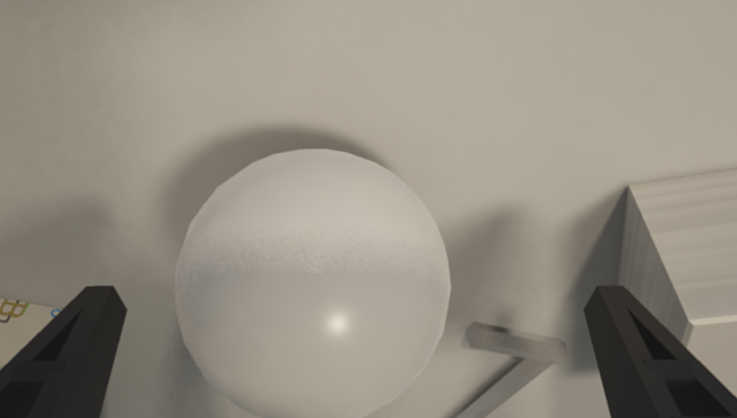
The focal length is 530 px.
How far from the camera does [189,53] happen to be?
106 millimetres

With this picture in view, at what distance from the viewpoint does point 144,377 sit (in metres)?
0.216

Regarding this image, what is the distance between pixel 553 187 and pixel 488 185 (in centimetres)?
1.6

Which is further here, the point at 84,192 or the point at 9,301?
the point at 9,301

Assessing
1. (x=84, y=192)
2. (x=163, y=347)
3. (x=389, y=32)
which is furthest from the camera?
(x=163, y=347)

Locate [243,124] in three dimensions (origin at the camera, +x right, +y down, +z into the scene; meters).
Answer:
(-0.028, -0.019, 0.119)

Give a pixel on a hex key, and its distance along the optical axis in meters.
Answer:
(511,378), 0.196 meters

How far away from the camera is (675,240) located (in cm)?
11.6

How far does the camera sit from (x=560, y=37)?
102 mm

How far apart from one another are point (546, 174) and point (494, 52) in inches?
1.47

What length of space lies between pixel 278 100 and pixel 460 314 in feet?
0.320

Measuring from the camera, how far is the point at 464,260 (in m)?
0.154

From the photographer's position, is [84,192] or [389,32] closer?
[389,32]

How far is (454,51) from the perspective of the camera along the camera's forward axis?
105 mm

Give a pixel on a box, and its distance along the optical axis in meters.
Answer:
(720,276), 0.108 meters

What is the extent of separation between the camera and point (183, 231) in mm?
148

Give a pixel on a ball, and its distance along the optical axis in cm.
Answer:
(312, 287), 8.6 cm

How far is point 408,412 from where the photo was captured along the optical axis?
235 mm

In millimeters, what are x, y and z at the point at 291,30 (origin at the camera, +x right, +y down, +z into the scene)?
(-15, -34, 102)

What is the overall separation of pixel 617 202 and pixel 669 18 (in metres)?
0.050
